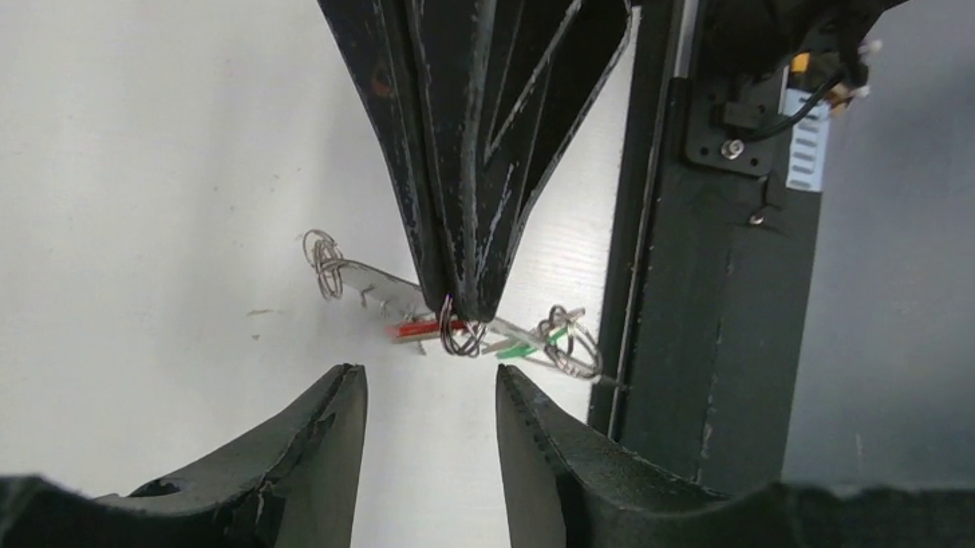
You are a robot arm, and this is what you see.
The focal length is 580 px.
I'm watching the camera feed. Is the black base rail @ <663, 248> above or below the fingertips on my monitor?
Above
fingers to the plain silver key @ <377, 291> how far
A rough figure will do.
0.25 metres
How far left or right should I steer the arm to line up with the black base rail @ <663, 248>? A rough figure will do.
Right 0.17 metres
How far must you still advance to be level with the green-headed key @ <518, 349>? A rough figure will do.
0.15 metres
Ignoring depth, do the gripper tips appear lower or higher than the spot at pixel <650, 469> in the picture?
Higher
